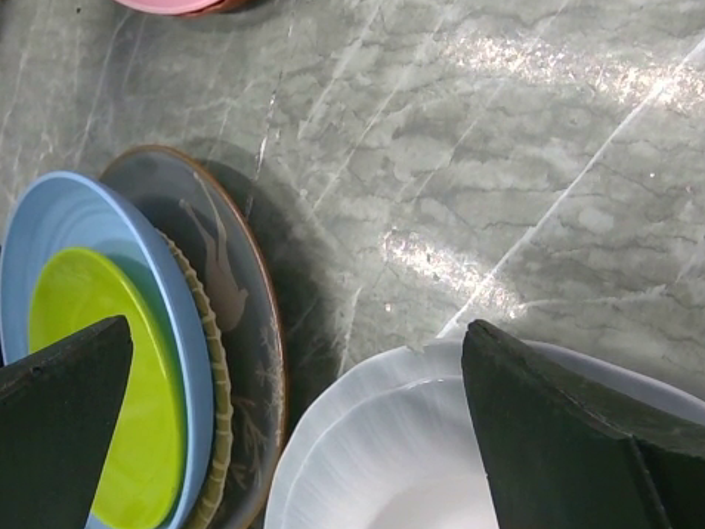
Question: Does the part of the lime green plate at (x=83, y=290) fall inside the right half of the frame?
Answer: no

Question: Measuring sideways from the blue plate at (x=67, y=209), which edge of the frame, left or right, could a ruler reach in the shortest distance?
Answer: left

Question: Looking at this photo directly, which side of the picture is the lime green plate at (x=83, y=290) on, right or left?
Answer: left

